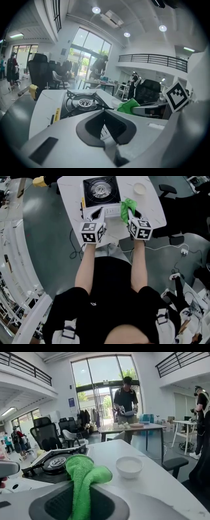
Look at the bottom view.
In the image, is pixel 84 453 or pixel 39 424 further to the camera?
pixel 39 424

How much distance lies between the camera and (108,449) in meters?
0.494

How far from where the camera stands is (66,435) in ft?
4.835

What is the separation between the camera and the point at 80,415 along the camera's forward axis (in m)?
3.585

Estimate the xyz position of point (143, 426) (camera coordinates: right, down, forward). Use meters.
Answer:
(0.667, -0.176, 1.357)

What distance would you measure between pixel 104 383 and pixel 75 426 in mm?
2642

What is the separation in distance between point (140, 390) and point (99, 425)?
2863 millimetres

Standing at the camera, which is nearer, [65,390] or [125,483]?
[125,483]

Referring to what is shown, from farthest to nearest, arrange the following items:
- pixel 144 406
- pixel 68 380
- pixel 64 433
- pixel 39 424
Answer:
pixel 144 406 > pixel 68 380 > pixel 64 433 > pixel 39 424

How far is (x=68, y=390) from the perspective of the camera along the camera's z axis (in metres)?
3.286

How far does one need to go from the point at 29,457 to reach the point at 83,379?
4.660 m

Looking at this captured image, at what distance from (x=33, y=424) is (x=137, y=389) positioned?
4.700m

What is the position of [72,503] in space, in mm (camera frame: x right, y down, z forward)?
(-36, 85, 70)

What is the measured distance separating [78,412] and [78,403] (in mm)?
468

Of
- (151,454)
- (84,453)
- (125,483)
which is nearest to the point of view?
(125,483)

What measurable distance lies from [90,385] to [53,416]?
2456 millimetres

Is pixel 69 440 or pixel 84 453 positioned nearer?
pixel 84 453

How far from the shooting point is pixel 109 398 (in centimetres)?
380.1

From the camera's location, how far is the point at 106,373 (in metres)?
3.472

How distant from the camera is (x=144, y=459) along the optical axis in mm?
377

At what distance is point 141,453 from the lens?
440 millimetres

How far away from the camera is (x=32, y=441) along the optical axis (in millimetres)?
3485

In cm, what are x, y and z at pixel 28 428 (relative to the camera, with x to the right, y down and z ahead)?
(-471.8, -60.0, 332.1)
